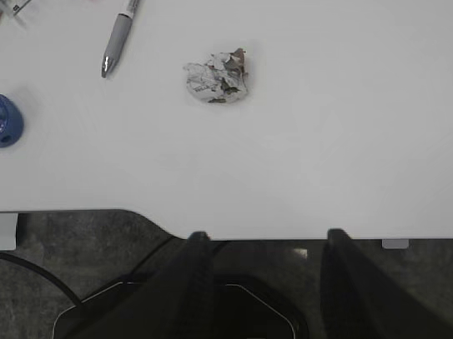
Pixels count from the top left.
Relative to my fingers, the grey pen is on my left.
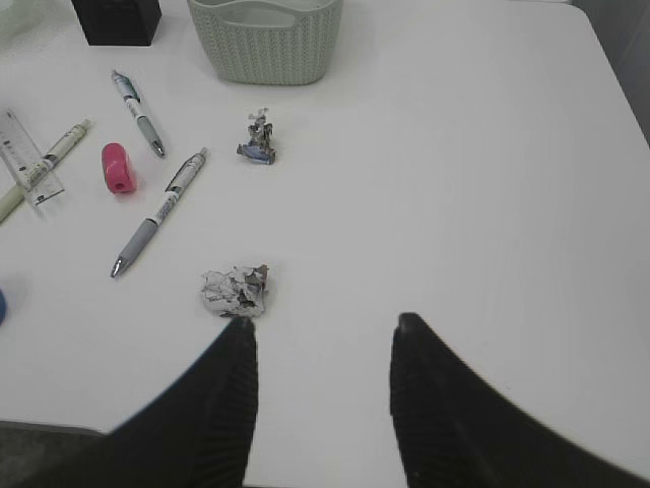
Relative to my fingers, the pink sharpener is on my left.
